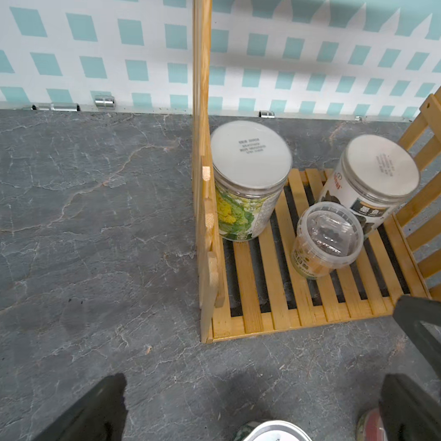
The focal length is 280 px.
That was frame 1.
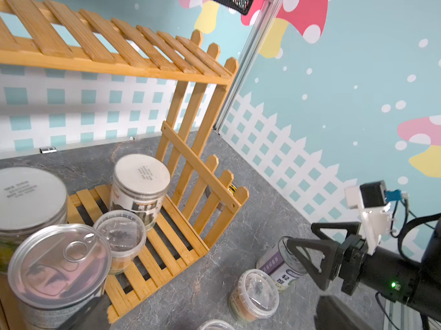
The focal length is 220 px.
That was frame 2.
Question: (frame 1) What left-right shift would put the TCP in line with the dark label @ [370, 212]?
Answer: Roughly 0.131 m to the right.

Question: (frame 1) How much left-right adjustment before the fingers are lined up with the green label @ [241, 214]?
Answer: Close to 0.008 m to the left.

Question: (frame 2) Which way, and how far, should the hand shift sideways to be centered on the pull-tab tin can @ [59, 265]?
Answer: About 0.131 m to the left.

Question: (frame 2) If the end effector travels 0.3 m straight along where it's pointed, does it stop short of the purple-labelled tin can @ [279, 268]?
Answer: nope

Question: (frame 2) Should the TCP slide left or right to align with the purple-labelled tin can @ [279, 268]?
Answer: It's right for the purple-labelled tin can @ [279, 268].

